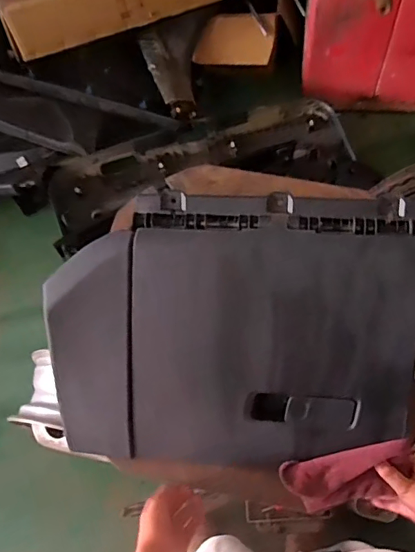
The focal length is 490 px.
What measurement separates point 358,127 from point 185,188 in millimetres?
1117

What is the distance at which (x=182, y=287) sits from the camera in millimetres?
597

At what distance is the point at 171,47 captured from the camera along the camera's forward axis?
5.299 feet

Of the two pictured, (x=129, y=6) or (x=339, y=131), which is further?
(x=339, y=131)

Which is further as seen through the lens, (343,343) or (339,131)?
(339,131)

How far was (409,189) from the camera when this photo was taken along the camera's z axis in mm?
1033

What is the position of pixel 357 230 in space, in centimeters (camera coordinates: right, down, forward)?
(17.6, -5.2, 56.8)

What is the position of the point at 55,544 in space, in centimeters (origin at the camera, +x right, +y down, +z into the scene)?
(-38.2, 68.4, 120.8)

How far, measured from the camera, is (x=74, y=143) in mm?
1613

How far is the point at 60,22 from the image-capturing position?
1428 millimetres

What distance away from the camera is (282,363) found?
0.593 meters

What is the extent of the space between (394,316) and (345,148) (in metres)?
1.169

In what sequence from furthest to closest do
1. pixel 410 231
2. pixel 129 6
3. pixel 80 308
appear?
1. pixel 129 6
2. pixel 80 308
3. pixel 410 231

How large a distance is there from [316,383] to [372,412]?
0.265 ft

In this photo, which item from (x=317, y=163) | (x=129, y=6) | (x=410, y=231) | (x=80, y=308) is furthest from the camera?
(x=317, y=163)

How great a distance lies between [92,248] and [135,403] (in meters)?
0.212

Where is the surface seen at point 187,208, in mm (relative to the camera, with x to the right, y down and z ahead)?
(-22, -79, 601)

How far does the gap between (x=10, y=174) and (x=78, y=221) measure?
0.285m

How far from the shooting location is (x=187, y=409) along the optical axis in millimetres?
643

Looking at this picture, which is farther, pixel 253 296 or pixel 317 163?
pixel 317 163

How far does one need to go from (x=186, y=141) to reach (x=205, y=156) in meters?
0.077

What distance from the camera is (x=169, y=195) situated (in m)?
0.609

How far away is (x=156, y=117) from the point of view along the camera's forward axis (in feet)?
5.294
